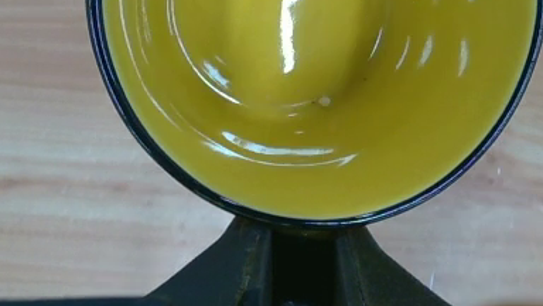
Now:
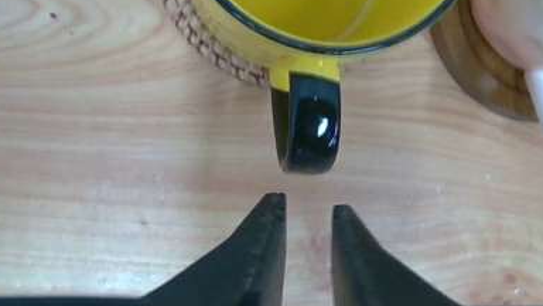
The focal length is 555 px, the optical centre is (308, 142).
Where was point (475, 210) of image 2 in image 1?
hidden
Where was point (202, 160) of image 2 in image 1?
hidden
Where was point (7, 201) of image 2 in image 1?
[62, 93]
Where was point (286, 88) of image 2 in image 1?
moved
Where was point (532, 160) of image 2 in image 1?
hidden
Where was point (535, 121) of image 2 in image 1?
hidden
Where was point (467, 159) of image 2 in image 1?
hidden
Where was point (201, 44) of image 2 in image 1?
out of view
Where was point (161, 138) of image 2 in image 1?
hidden
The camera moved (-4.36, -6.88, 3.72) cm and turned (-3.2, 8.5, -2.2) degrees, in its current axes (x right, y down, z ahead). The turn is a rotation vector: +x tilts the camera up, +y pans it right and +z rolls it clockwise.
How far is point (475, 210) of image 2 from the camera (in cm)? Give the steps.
Match in image 1: hidden, so can't triangulate
Depth ≈ 25.5 cm
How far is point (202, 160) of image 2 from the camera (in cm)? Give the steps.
Match in image 1: hidden, so can't triangulate
Depth ≈ 23.1 cm
